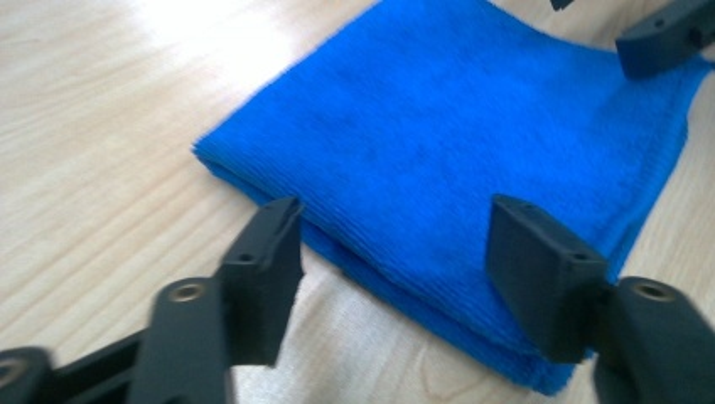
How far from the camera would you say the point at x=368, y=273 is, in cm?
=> 12.5 centimeters
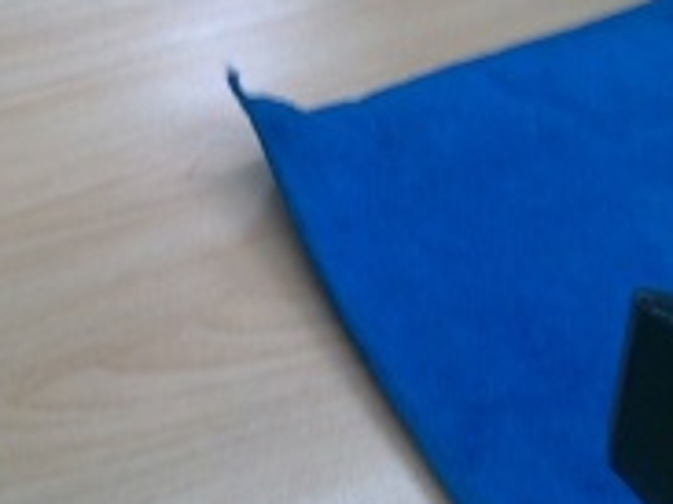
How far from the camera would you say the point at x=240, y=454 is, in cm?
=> 18.9 centimeters
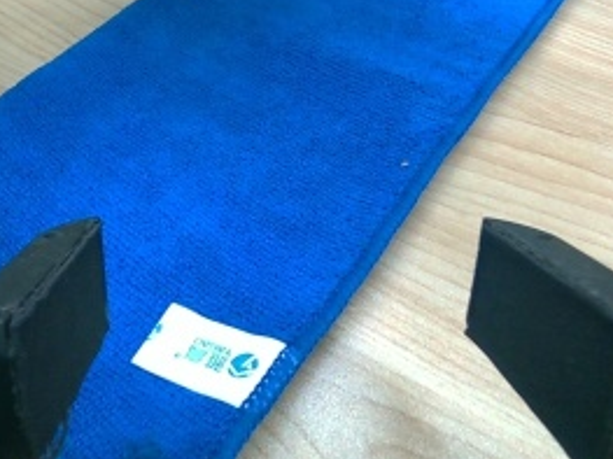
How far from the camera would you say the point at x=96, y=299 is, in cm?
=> 8.9 centimeters
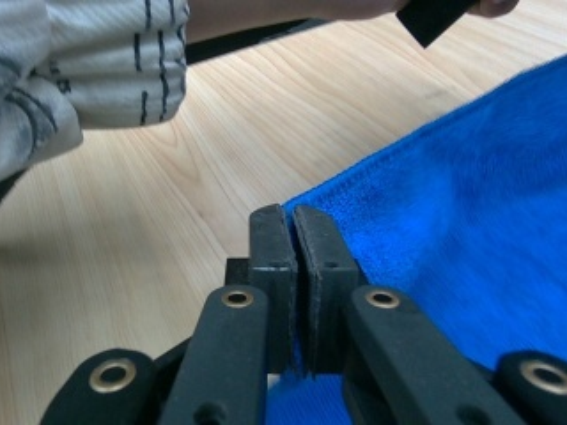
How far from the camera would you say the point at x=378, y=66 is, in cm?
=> 32.9 centimeters
